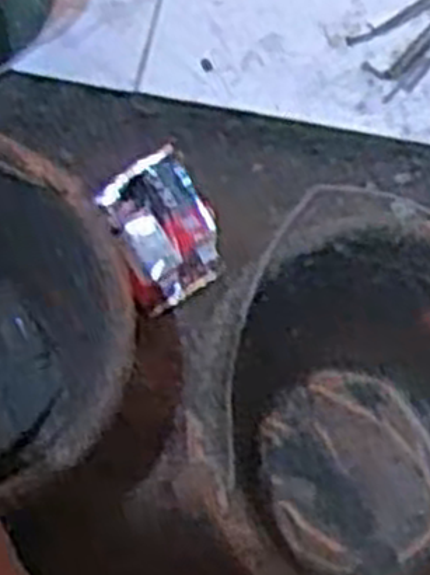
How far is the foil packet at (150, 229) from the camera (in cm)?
87.7
